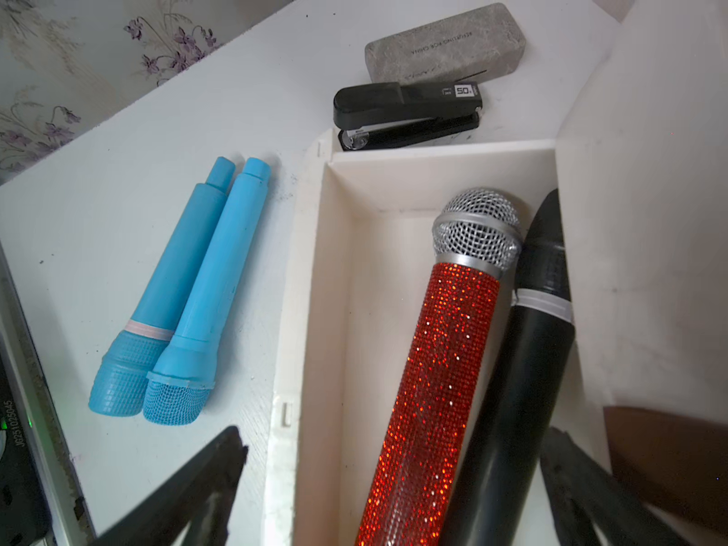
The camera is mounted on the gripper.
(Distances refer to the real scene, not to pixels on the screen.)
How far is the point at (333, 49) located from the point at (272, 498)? 41.9 centimetres
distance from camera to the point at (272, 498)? 12.6 centimetres
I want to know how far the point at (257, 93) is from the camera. 37.3 centimetres
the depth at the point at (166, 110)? 38.5 centimetres
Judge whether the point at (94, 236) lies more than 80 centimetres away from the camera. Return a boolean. false
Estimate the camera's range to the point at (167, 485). 7.5 centimetres
